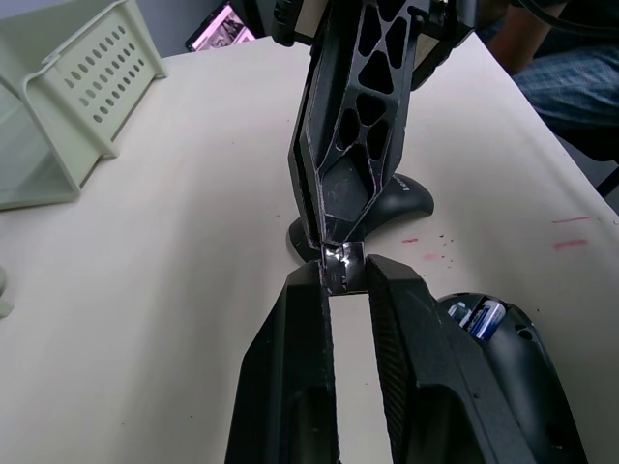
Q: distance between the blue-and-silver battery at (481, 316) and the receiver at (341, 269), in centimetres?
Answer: 13.4 centimetres
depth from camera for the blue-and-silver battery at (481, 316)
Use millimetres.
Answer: 197 millimetres
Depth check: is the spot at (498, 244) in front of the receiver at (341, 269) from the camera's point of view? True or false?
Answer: false
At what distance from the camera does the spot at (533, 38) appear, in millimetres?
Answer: 799 millimetres
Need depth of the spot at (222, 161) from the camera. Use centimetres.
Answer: 39.2 centimetres
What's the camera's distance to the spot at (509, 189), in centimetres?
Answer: 28.2 centimetres
